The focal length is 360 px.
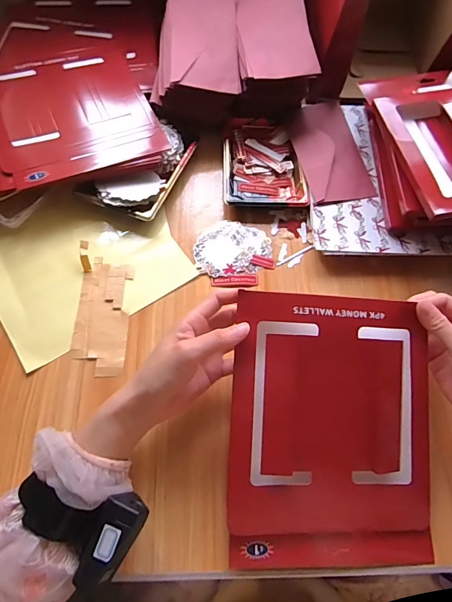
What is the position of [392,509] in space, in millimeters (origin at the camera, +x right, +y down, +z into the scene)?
(156, 196, 341)

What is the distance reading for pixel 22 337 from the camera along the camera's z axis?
411mm

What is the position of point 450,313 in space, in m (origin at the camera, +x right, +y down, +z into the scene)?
(0.224, 0.013, 0.363)

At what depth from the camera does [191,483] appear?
360 millimetres

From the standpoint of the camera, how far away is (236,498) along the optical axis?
0.32 metres

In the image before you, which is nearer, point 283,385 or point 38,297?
point 283,385

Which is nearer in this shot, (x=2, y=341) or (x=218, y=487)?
(x=218, y=487)

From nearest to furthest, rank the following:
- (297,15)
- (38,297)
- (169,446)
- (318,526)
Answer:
(318,526) < (169,446) < (38,297) < (297,15)

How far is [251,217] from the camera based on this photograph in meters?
0.49

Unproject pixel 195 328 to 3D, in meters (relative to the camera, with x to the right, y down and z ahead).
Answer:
(-0.029, 0.026, 0.345)

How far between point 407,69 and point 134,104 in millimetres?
476

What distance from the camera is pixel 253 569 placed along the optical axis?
0.32 metres

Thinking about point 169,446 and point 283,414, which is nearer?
point 283,414

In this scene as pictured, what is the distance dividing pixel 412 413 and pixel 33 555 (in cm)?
34.6

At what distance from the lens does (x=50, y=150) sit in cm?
46.8

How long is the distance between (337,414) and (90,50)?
62.2 cm

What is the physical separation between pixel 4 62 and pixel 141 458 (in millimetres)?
581

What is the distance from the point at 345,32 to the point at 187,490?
0.59m

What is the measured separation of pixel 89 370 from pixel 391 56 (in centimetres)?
75.3

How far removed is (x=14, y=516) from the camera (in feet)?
0.94

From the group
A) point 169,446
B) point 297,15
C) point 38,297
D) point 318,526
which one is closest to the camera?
point 318,526

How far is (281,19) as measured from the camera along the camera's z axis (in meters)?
0.51

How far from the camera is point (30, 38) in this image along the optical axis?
1.848 feet
